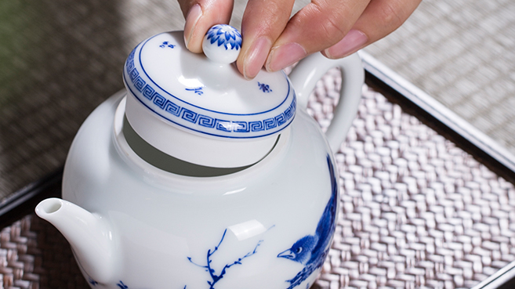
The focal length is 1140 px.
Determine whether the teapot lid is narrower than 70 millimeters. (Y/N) Y
